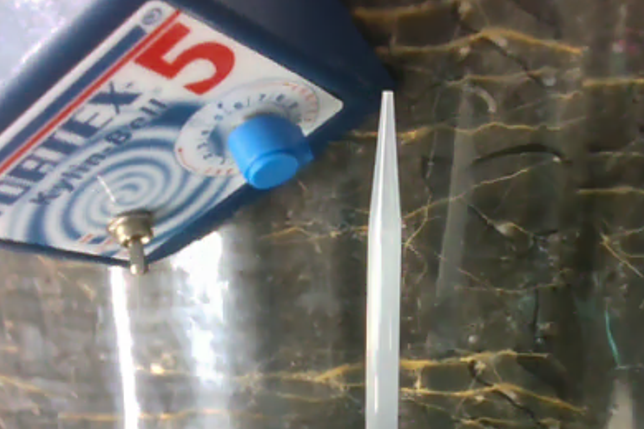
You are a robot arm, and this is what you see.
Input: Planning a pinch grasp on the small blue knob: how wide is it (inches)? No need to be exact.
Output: 1 inch wide.
